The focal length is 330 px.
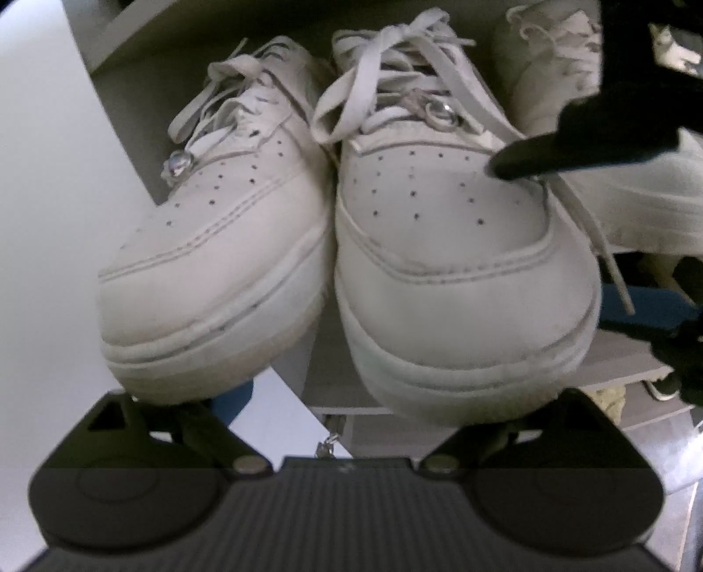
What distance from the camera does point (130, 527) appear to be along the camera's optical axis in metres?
0.04

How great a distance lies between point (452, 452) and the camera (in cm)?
6.5

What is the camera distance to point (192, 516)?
1.73 inches

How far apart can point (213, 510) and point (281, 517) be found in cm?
1.3

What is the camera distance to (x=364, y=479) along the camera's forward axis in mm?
57

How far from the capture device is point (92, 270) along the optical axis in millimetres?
168

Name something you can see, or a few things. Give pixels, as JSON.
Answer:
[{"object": "white cabinet panel", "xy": [44, 220]}, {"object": "grey shelf", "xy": [330, 374]}]

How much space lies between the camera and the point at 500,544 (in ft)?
0.12

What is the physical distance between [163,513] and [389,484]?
0.142ft

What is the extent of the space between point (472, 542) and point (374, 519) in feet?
0.06

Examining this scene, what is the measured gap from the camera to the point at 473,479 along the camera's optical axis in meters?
0.06

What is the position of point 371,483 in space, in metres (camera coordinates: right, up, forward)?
(0.005, -0.036, 0.056)

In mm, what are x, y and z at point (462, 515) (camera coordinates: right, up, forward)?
(21, -40, 46)

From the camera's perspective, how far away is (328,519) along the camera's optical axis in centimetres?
4.7
